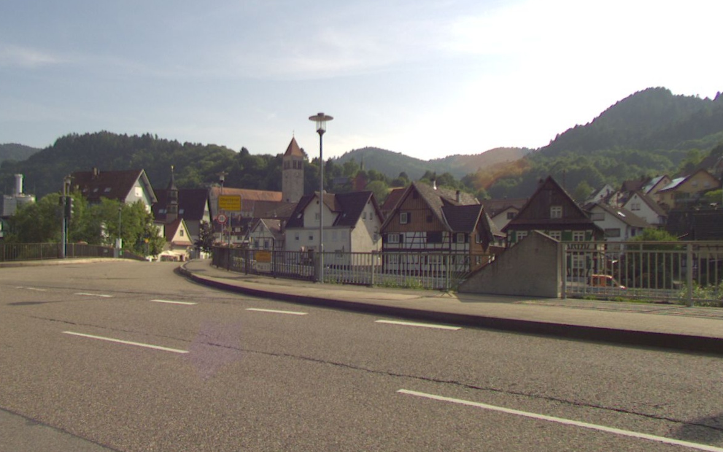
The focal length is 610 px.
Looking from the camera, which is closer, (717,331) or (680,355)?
(680,355)

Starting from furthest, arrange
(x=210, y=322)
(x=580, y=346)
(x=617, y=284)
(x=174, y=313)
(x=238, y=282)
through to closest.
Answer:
(x=238, y=282) > (x=617, y=284) > (x=174, y=313) > (x=210, y=322) > (x=580, y=346)

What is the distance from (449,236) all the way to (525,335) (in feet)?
220

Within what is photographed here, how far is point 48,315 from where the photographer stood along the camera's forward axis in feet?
36.7

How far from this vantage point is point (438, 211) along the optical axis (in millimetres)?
78238

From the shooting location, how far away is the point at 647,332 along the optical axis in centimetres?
859

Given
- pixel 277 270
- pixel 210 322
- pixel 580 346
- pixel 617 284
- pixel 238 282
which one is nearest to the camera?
pixel 580 346

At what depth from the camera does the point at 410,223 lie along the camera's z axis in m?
78.9

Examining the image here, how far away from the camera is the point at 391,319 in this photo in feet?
36.3

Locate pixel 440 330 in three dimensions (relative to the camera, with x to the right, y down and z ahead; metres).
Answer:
(1.22, 1.60, 9.90)

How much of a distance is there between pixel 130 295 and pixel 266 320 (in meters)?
6.34

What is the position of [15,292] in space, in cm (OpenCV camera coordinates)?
(-958, 179, 1587)

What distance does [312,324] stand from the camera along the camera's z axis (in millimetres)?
10234

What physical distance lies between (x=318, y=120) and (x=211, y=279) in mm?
6080

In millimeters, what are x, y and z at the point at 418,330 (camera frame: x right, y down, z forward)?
(862, 1578, 9762)

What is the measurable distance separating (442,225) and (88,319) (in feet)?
219

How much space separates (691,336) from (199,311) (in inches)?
320

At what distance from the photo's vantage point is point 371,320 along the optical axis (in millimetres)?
10957

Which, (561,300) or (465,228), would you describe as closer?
(561,300)

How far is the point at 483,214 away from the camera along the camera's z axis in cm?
7761

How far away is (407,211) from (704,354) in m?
71.2

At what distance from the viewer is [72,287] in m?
17.3

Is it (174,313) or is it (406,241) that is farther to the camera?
(406,241)
